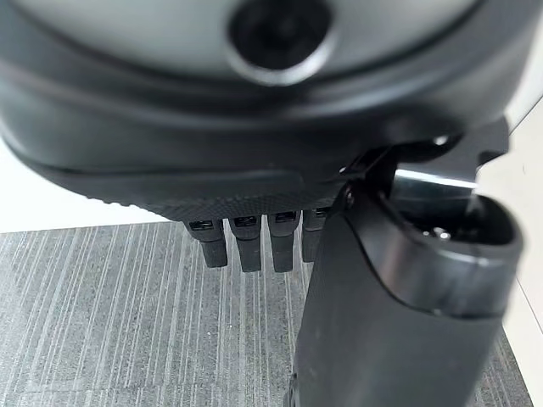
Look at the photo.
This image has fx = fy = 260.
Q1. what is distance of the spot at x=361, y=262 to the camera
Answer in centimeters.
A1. It's 5.6 centimeters away.

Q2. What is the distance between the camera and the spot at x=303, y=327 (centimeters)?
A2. Roughly 8.3 centimeters.

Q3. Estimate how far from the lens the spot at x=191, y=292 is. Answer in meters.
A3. Close to 0.618 meters.

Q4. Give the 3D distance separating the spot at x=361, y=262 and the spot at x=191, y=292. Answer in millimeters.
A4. The distance is about 637 millimeters.

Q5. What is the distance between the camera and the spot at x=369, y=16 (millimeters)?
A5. Roughly 43 millimeters.

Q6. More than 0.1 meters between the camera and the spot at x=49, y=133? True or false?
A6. False

